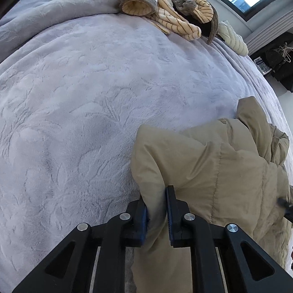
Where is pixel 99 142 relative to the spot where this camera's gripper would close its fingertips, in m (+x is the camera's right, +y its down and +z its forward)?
(-0.058, -0.047, 0.004)

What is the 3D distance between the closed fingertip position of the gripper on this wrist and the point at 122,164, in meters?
0.043

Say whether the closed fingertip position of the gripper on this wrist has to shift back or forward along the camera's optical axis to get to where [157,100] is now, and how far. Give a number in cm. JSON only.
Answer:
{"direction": "forward", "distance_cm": 5.6}

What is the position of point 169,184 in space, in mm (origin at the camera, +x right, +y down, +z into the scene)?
(20, 33, 120)

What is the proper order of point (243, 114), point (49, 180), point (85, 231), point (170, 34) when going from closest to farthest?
point (85, 231)
point (49, 180)
point (243, 114)
point (170, 34)

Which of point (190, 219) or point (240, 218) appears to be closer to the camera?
point (190, 219)

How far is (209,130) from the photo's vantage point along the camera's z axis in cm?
15.9

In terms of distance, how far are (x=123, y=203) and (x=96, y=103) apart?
0.363 feet

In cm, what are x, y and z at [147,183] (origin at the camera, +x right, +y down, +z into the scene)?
(0.1, 2.8, 10.4)

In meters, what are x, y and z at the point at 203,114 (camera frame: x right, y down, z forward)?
(0.092, -0.053, 0.211)

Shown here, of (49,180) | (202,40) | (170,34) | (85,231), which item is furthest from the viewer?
(202,40)

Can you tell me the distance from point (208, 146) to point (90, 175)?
11.2cm

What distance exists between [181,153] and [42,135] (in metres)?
0.139

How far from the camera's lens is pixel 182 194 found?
0.123m

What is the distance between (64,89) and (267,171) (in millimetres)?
293

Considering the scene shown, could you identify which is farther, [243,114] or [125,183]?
[243,114]

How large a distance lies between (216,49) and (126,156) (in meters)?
0.589

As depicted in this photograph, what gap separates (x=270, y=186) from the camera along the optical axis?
13.8cm

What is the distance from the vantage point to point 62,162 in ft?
0.373

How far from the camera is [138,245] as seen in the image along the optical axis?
0.062m

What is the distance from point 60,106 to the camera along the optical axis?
0.435 ft

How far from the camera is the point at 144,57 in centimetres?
21.8

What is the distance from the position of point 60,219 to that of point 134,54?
25.9 cm

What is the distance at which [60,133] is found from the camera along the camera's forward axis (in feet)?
0.402

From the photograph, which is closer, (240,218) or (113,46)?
(240,218)

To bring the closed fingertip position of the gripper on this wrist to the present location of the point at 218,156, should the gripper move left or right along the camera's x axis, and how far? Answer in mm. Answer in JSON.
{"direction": "right", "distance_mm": 56}

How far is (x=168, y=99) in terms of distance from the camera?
19.4 centimetres
